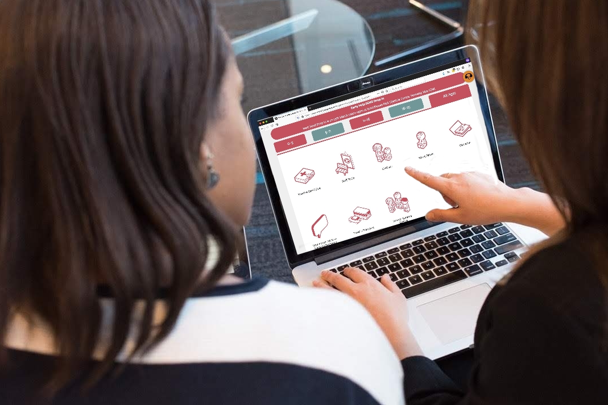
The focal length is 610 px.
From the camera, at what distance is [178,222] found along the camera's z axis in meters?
0.53

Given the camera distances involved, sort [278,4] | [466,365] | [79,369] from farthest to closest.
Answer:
[278,4], [466,365], [79,369]

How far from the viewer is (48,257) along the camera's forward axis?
1.75ft

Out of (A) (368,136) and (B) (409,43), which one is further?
(B) (409,43)

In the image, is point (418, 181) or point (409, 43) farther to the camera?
point (409, 43)

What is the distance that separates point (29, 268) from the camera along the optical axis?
1.76 ft

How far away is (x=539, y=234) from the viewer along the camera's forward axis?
1.07 meters

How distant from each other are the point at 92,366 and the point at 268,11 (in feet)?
6.04

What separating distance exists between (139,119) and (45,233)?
13cm

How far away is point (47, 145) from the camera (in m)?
0.49

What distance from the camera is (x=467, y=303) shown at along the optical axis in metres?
0.98

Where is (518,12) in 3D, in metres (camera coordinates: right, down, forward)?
(0.19, -0.17, 0.54)

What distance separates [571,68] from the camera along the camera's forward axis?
0.51 m

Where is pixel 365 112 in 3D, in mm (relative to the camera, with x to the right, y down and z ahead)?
(105, -154, 1033)

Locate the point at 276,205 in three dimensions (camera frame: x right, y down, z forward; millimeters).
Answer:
(-46, 6, 1022)

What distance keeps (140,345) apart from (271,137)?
1.85 feet

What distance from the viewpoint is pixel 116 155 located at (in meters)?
0.51

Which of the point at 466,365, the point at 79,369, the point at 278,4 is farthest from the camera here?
the point at 278,4

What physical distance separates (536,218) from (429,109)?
259 millimetres

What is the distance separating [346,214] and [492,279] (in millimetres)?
268

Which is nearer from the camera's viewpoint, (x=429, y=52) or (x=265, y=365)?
(x=265, y=365)

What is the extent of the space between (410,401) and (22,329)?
19.0 inches

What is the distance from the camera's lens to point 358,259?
3.50 ft
